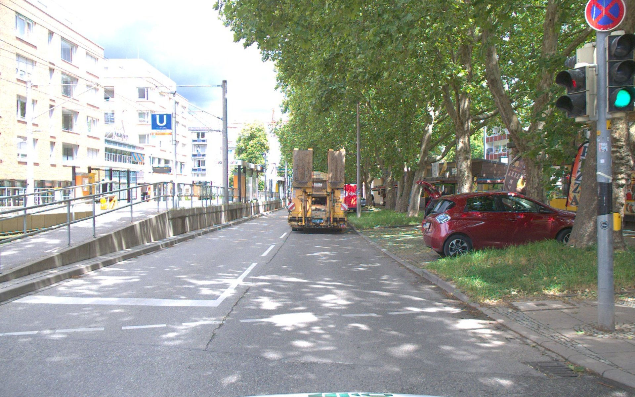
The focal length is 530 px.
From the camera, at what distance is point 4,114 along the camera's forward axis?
117 ft

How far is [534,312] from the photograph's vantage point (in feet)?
23.4

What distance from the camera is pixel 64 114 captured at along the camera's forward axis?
47.0m

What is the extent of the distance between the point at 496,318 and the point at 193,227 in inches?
610

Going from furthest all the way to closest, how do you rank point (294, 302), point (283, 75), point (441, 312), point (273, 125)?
point (273, 125), point (283, 75), point (294, 302), point (441, 312)

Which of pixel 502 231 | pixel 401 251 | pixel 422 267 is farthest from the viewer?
pixel 401 251

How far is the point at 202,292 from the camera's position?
338 inches

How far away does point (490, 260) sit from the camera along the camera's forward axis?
10429mm

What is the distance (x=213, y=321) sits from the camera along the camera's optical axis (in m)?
6.61

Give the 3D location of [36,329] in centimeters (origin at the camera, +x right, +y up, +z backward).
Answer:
(-328, -147, -612)

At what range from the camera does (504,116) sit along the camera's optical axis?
1571 centimetres

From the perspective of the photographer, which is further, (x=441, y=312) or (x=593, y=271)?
(x=593, y=271)

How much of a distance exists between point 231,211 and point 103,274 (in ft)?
63.2

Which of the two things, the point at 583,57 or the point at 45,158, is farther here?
the point at 45,158

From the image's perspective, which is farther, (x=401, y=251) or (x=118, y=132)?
(x=118, y=132)

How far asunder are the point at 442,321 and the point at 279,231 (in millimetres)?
17455

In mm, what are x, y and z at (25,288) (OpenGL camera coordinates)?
(-4514, -1352, -8121)

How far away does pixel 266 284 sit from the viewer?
9.64m

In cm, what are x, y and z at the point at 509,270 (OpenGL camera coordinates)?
(323, -123, -923)

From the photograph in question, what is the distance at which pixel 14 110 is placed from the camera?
1452 inches

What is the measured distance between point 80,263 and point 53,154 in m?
36.3

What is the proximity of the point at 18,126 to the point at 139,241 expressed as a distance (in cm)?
2864

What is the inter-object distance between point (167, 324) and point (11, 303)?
8.68 ft
